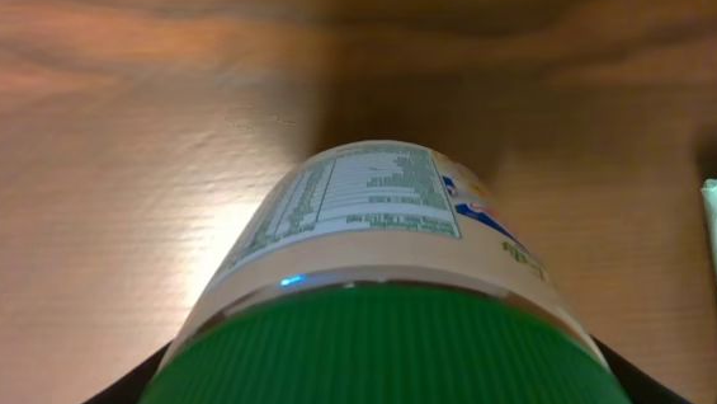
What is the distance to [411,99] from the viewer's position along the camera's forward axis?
0.13m

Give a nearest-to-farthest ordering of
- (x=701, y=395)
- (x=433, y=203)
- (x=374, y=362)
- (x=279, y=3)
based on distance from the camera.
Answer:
(x=374, y=362)
(x=433, y=203)
(x=279, y=3)
(x=701, y=395)

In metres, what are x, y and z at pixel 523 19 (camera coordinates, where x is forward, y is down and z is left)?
(0.126, -0.057, -0.052)

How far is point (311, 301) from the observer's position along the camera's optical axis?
0.05 m

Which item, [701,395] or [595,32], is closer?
[595,32]

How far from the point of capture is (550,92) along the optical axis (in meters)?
0.13

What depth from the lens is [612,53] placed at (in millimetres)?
129

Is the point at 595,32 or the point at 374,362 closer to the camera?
the point at 374,362

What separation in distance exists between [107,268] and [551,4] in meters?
0.17

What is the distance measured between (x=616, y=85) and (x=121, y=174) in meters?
0.17

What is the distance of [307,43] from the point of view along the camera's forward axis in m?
0.13

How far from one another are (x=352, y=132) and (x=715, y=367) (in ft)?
0.59

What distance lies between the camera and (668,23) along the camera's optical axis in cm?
12.6

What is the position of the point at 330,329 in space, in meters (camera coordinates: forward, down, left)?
(0.050, 0.015, 0.003)

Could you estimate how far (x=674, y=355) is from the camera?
164mm

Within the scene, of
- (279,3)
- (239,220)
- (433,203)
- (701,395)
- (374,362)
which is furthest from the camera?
(701,395)

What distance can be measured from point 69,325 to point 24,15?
0.11 m

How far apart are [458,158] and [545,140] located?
0.099ft

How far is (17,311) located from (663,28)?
0.24 metres

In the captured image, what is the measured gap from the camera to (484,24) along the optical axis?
0.13 m

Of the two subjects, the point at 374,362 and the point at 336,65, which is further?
the point at 336,65

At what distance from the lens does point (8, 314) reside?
6.06 inches

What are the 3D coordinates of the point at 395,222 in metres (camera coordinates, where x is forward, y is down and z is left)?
(0.066, 0.003, -0.006)
